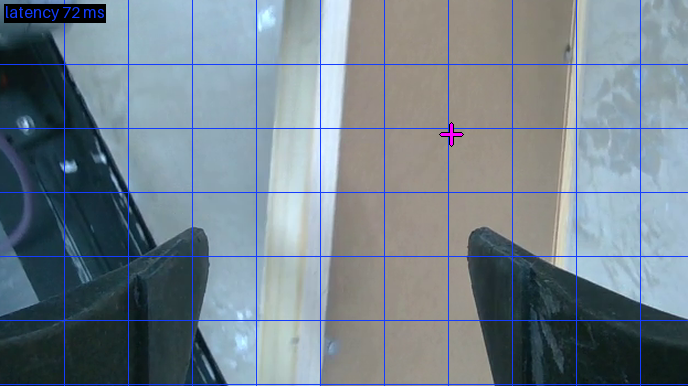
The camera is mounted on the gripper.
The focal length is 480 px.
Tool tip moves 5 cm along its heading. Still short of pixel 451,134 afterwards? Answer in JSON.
{"estimate": true}
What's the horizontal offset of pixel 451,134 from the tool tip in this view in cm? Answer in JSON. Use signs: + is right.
{"right_cm": 6.0}
